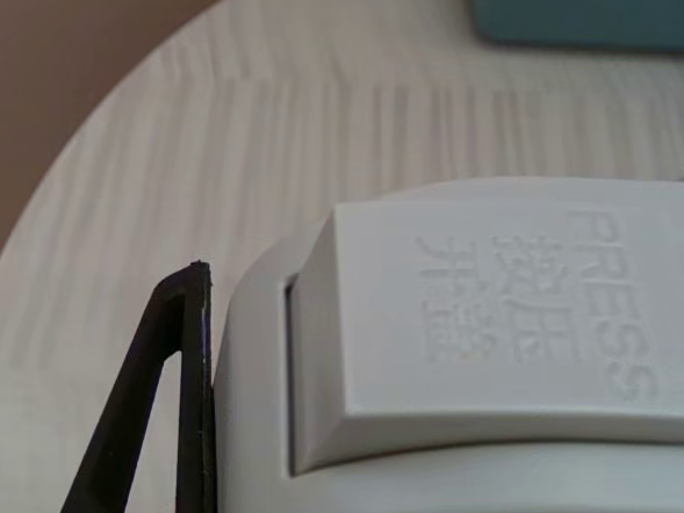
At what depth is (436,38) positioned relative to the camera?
35.9cm

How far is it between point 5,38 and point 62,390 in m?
0.305

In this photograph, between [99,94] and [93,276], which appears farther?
[99,94]

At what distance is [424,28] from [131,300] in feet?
0.624

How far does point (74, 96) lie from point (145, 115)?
0.748 feet

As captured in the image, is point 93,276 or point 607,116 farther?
point 607,116

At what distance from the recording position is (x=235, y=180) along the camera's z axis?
292 mm

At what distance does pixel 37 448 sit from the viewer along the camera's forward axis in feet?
0.717

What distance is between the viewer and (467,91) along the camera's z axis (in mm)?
346

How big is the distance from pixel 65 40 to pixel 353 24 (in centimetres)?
20.4

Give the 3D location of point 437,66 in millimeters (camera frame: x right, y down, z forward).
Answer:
(39, -81, 350)

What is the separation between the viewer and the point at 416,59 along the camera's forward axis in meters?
0.349

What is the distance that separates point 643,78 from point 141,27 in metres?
0.273

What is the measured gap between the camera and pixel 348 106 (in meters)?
0.326

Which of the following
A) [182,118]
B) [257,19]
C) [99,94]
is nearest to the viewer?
[182,118]

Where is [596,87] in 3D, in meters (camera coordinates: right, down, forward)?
(0.107, -0.072, 0.362)

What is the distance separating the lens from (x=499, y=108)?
13.55 inches

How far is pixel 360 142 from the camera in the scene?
0.317 m

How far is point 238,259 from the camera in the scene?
273 millimetres

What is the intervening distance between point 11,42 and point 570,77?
1.044 feet

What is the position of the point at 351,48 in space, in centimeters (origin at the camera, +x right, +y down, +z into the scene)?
(0.2, -9.0, 34.5)

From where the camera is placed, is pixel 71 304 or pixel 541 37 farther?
pixel 541 37

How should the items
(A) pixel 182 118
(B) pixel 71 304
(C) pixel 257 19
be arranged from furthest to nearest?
(C) pixel 257 19 → (A) pixel 182 118 → (B) pixel 71 304
